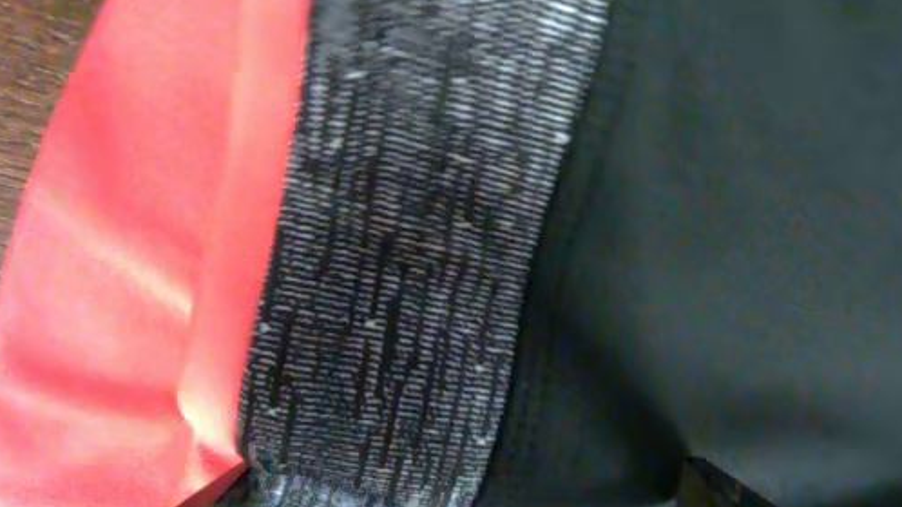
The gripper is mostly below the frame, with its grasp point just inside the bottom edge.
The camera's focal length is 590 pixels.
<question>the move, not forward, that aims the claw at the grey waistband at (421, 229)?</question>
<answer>Left 0.8 centimetres, then up 3.8 centimetres</answer>
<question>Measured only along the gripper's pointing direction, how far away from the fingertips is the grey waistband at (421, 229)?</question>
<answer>1.8 centimetres</answer>
